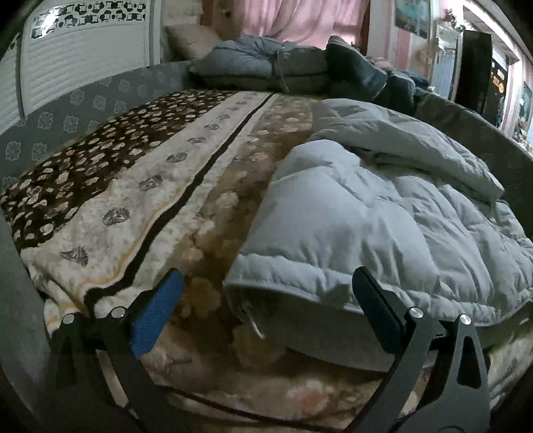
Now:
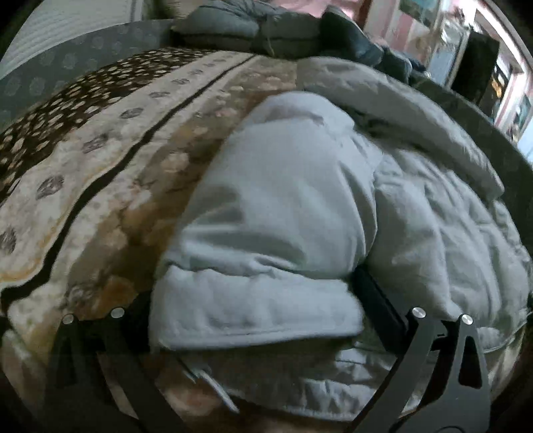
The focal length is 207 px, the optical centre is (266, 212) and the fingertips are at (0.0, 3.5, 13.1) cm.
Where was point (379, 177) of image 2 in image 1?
[377, 202]
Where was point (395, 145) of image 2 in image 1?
[397, 173]
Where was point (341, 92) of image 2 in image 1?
[349, 135]
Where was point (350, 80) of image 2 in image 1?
[355, 123]
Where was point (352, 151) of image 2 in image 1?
[356, 186]
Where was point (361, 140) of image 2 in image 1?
[366, 173]
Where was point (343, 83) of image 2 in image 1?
[350, 127]
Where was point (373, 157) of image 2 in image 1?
[374, 187]
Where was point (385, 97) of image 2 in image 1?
[385, 134]
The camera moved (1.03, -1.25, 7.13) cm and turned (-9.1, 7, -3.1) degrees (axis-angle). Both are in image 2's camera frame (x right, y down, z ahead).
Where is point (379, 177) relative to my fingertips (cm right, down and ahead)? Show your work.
Match in image 1: (377, 202)
Lens distortion: too large to triangulate
Estimated depth ≈ 13.9 cm
Right of the camera ≈ 8.6 cm
Down from the camera ≈ -2.7 cm
Offset = (right, down, depth) − fingertips = (8.6, -2.7, 13.9) − (0.0, 3.5, 13.1) = (8.6, -6.2, 0.8) cm
Is that point where the fingertips would close? no
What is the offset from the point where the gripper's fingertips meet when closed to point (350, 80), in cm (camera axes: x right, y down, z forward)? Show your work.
Match in image 1: (355, 123)
Lens distortion: too large to triangulate
Estimated depth ≈ 21.6 cm
Right of the camera ≈ 11.2 cm
Down from the camera ≈ -17.6 cm
Offset = (right, down, depth) − fingertips = (11.2, -17.6, 21.6) − (0.0, 3.5, 13.1) = (11.2, -21.1, 8.5) cm
Is that point where the fingertips would close? no
